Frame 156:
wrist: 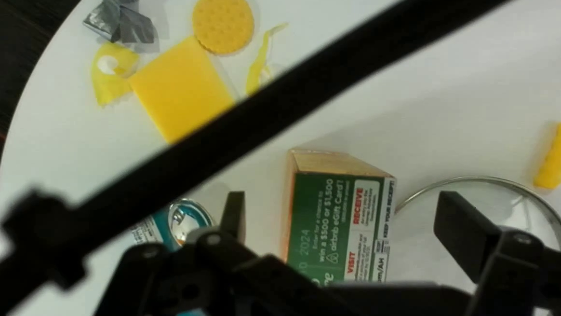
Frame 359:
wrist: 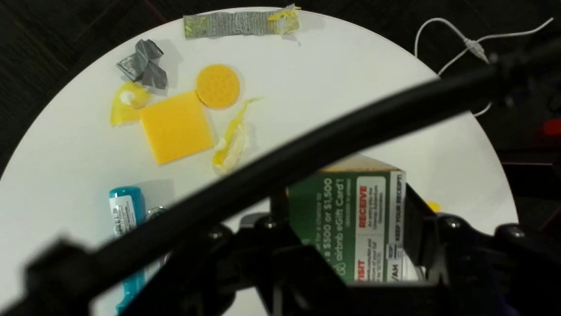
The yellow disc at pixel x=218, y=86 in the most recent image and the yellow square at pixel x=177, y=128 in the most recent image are 2.5in apart.
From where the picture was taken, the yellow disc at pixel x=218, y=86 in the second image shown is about 15.1in away.
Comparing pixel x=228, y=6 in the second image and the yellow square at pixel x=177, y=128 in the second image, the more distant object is pixel x=228, y=6 in the second image.
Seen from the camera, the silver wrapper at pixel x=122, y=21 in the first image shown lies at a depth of 10.4in.
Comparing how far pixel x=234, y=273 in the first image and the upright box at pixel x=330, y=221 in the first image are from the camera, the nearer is pixel x=234, y=273 in the first image.
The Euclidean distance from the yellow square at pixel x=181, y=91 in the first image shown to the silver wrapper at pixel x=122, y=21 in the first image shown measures 2.6in.
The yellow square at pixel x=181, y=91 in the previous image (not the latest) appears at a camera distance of 11.1in.
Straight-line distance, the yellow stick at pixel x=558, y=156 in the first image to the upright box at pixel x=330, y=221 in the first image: 8.7in.
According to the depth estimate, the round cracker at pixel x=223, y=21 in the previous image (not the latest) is 10.8in from the camera.
